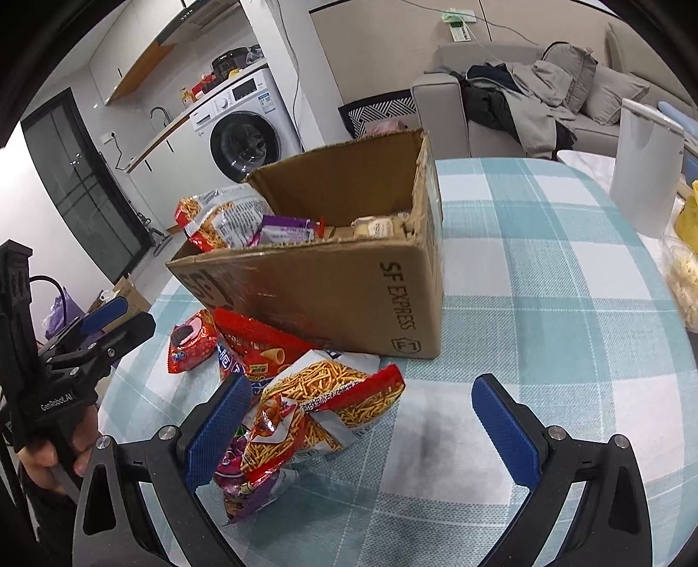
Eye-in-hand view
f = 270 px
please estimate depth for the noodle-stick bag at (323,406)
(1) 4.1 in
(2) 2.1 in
(1)
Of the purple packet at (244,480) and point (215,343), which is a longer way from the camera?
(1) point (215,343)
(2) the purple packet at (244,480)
(1)
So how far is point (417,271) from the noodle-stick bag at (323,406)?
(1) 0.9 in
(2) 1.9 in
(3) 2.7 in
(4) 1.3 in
(3)
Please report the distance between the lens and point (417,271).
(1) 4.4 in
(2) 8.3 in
(1)
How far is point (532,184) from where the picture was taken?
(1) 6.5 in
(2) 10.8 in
(2)
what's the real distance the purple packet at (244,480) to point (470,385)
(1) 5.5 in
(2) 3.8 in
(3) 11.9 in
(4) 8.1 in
(1)
